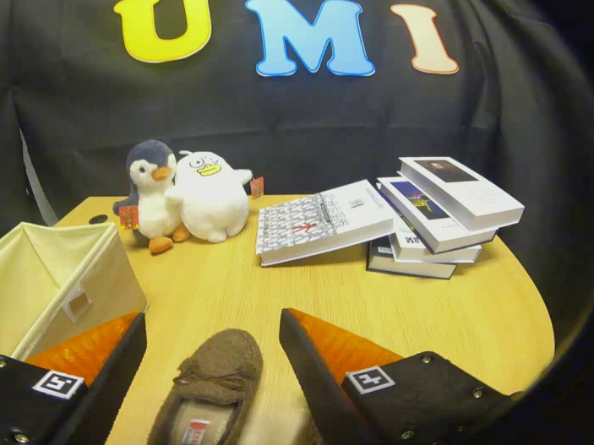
What's the depth to the spot at pixel (51,272)? No need to be exact.
31 centimetres
Tell me the distance between the fabric box located at (35,289) and the spot at pixel (282,368). No need to be exact.
40 centimetres
How far off is the spot at pixel (157,143) from whoever took this picture? No need to be exact.
47 centimetres
How far away from the viewer does the fabric box located at (35,289) sit? No need to be exact.
28 centimetres
Tell me how far into the scene the spot at pixel (193,236) sits, measured from the camera. No need to be exact.
54 centimetres
Need depth of the spot at pixel (436,202) from the camera. No need to be exact.
48 centimetres
Which one is more distant from the lens: the spot at pixel (298,123) or the spot at pixel (164,217)?
The spot at pixel (298,123)
